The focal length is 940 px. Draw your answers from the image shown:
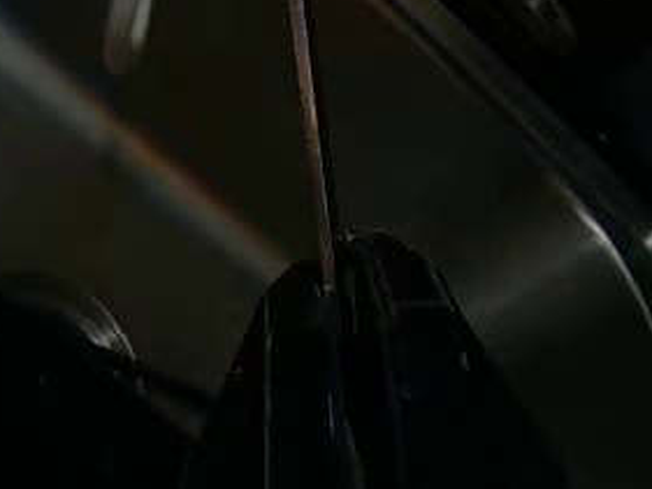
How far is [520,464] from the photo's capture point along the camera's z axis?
0.073m

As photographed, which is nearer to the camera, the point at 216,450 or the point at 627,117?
the point at 216,450

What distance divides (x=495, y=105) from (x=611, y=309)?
135mm

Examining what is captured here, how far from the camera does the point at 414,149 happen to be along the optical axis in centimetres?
54.8

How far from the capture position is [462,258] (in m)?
0.574

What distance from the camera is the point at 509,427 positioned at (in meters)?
0.076

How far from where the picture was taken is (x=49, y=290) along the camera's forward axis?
48.2cm

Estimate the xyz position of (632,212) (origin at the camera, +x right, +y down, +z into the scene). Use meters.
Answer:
(0.186, -0.021, 0.581)

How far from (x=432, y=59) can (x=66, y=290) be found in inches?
9.37

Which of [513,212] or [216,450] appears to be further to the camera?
[513,212]

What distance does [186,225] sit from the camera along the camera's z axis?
56.0cm

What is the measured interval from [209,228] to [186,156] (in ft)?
0.152

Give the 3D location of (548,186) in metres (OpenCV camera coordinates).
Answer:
(0.130, -0.035, 0.552)

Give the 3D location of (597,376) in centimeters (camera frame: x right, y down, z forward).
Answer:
(15.2, 7.2, 54.4)

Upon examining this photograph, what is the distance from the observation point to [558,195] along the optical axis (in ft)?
1.817

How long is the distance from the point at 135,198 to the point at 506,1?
0.820 feet

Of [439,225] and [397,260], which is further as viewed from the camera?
[439,225]

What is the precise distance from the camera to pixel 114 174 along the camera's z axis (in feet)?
1.768

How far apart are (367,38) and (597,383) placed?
0.233 metres

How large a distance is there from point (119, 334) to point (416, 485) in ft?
1.475

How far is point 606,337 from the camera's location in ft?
1.802
